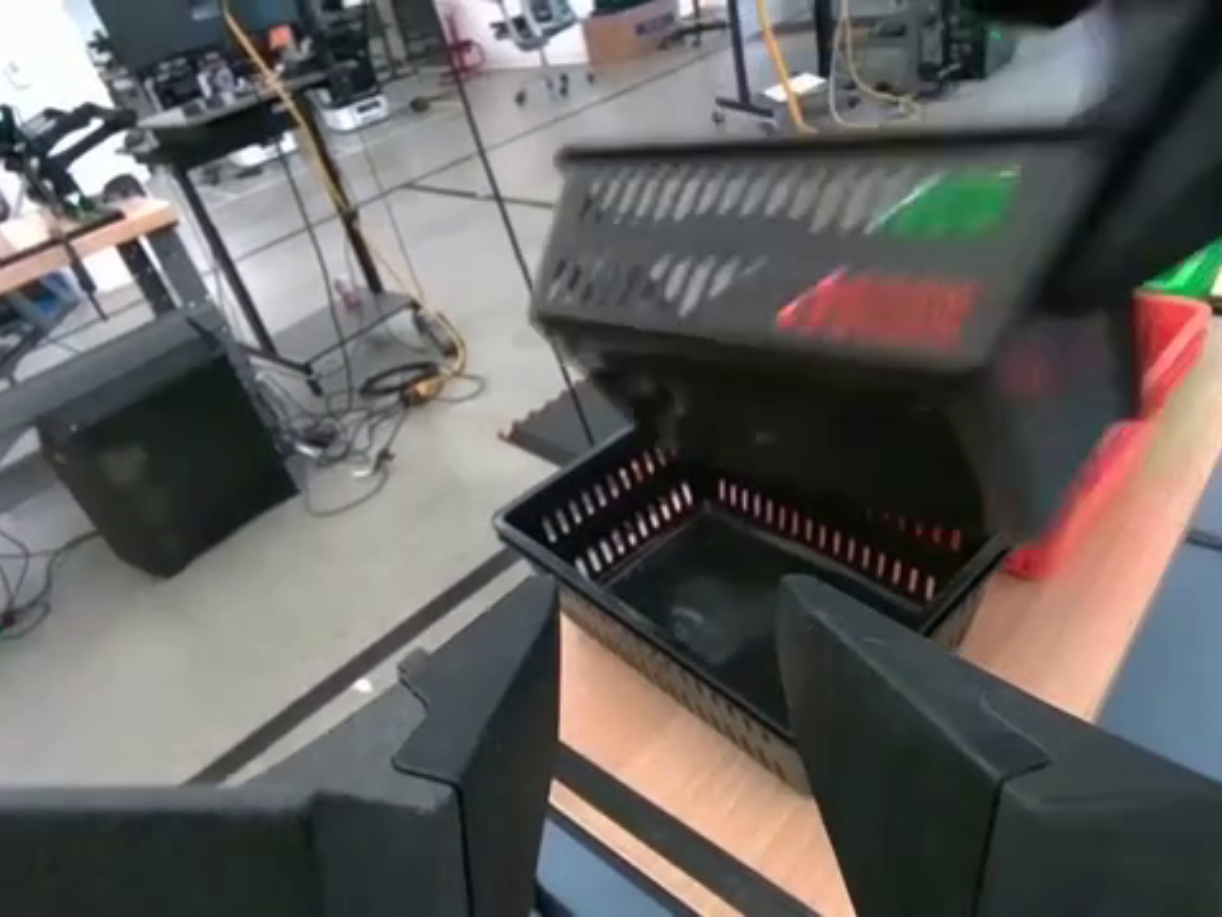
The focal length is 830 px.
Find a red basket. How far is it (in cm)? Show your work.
Pixel: (1172, 319)
Edge pixels: (1044, 577), (1181, 299)
Size in the image = √((1181 - 1044)² + (577 - 299)²) = 310 px
Physical size ≈ 12.2 cm
Distance from the camera = focal length · physical size / size in the image = 830 · 12.2 / 310 = 32.7 cm
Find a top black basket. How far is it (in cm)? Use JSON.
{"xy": [793, 281], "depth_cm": 18.6}
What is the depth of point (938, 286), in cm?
16.4
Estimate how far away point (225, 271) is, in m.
3.02
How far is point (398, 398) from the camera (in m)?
2.91
